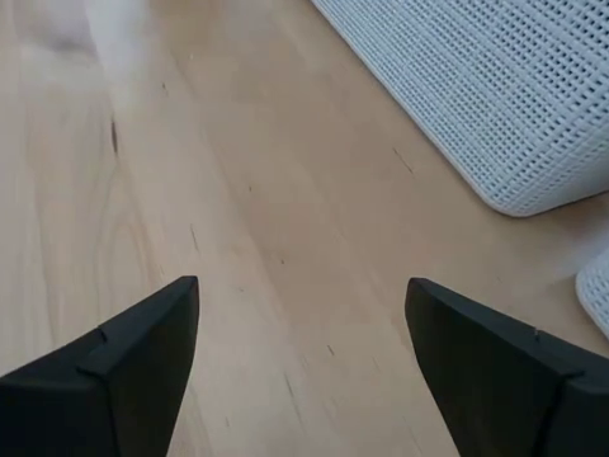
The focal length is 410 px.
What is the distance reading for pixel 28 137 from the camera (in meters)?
0.208

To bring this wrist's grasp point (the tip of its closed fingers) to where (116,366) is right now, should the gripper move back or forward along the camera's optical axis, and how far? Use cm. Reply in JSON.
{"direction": "back", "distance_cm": 5.3}

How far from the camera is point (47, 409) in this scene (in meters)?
0.040

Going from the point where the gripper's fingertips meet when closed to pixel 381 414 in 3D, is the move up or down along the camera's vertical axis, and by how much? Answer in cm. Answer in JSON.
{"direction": "down", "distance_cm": 5.8}

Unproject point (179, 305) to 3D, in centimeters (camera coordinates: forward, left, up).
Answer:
(8.3, 2.6, -1.6)

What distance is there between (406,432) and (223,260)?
0.108m

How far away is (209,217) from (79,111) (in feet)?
0.346

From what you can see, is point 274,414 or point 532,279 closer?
point 274,414

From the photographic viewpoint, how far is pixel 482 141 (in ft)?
0.809

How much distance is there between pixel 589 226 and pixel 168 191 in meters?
0.260

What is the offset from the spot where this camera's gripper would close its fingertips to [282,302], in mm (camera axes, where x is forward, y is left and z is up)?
(80, 12, -16)

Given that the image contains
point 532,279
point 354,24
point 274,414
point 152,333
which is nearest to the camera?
point 152,333

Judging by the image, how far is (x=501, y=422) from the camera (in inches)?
2.90

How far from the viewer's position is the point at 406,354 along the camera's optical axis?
0.625 feet

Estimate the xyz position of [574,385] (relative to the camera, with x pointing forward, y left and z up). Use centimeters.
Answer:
(6.0, -3.8, -2.2)

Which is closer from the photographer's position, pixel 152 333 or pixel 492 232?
pixel 152 333

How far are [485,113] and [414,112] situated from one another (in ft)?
0.184

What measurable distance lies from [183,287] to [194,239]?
110mm

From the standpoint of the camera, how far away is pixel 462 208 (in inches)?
10.07

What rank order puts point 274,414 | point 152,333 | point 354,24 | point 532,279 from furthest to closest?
point 354,24 → point 532,279 → point 274,414 → point 152,333

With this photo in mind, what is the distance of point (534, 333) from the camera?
0.078m

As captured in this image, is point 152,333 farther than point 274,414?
No

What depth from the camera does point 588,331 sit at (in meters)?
0.225

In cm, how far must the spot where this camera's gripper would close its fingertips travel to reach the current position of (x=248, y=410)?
7.6

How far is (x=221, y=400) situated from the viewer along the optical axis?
0.158m

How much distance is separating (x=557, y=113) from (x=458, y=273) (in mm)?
91

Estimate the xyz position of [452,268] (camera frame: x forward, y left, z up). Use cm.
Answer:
(22.7, -7.9, -2.1)
